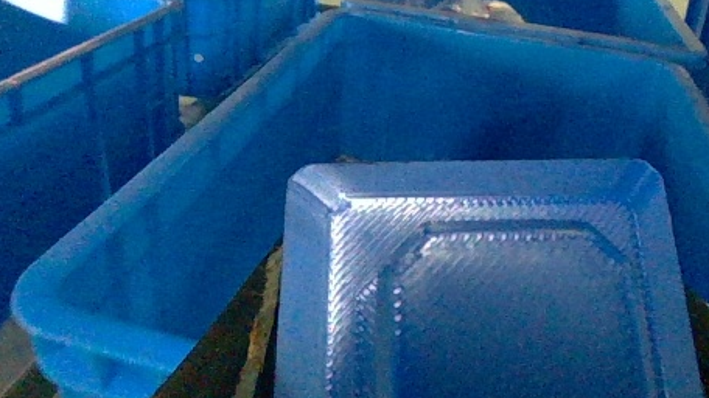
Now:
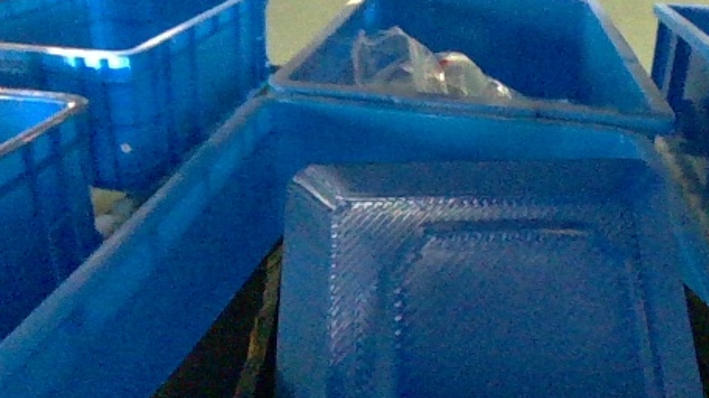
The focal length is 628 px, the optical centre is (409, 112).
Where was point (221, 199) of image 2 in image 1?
[304, 89]
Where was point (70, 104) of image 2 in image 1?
[168, 3]
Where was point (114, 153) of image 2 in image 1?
[187, 61]
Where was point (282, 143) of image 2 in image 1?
[350, 54]
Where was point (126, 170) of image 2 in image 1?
[199, 77]
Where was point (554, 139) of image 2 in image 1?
[597, 64]
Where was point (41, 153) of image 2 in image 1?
[148, 39]
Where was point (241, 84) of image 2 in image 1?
[294, 17]
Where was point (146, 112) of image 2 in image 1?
[219, 26]
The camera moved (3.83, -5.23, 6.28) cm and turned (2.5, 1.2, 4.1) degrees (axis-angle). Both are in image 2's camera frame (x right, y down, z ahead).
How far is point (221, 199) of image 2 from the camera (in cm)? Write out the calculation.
In image 1: (304, 89)
Lens distortion: small
Corrected for the turn = (304, 89) rotated by (-2.5, -1.2, -4.1) degrees = (290, 124)
Shift in y = 124 - 199 = -75 px
Pixels from centre = 124 - 112 = 12 px
Depth = (focal length · move down - pixels from centre · move ahead) / shift = (628 · (-5.23) - 12 · 6.28) / (-75) = (-3284.44 - 75.36) / (-75) = -3359.8 / (-75) = 44.8 cm
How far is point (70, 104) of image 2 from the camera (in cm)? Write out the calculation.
In image 1: (168, 3)
Lens distortion: small
Corrected for the turn = (168, 3) rotated by (-2.5, -1.2, -4.1) degrees = (148, 48)
Shift in x = 148 - 70 = 78 px
Pixels from centre = 148 - 409 = -261 px
Depth = (focal length · move right - pixels from centre · move ahead) / shift = (628 · 3.83 - (-261) · 6.28) / 78 = (2405.24 - (-1639.08)) / 78 = 4044.32 / 78 = 51.9 cm
